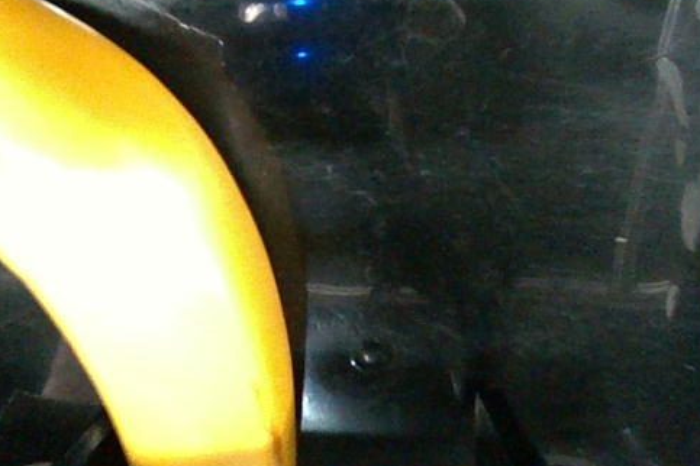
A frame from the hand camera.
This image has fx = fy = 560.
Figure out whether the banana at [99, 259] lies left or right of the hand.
It's left for the banana at [99, 259].
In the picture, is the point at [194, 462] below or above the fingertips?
The point at [194, 462] appears below the fingertips in the picture.
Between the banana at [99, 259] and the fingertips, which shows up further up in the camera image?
The banana at [99, 259] is further up in the camera image.
